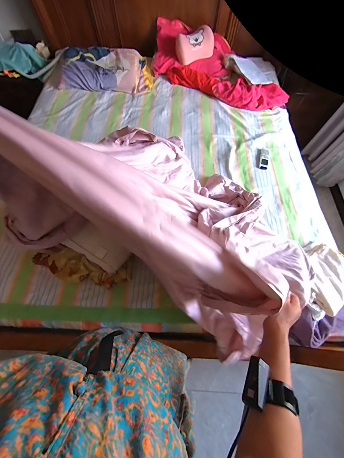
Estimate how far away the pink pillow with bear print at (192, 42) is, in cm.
134.3
